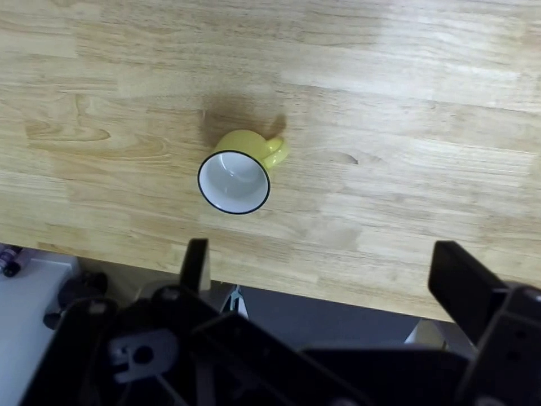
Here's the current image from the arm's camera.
- What's the camera depth reading for point (90, 22)?
- 21.0 inches, roughly.
- Where along the depth axis is point (419, 298), counting from the camera?
- It's roughly 28.1 inches from the lens.
- Identify whichever of point (509, 69) and the mug seen at (233, 183) lies farther from the camera.
- The mug seen at (233, 183) is farther.
